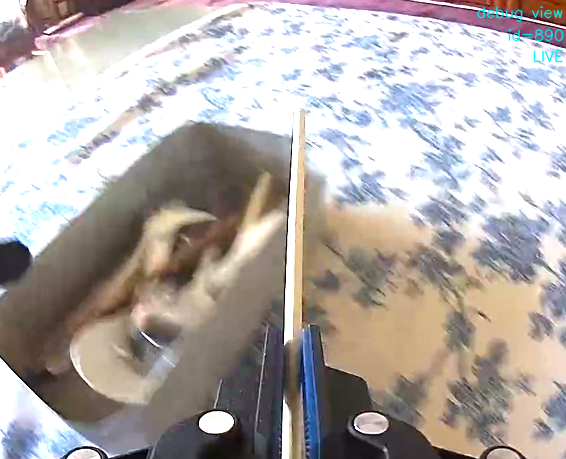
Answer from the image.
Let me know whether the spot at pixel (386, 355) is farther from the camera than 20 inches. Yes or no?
no
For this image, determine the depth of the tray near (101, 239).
10.3 inches from the camera.
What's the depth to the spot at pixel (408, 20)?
Roughly 23.3 inches.
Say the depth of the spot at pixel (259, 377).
The spot at pixel (259, 377) sits about 3.8 inches away.
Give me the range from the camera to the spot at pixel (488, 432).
That's 6.7 inches.
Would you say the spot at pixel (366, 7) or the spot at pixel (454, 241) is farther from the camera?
The spot at pixel (366, 7) is further.
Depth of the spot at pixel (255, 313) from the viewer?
It's about 8.7 inches away.
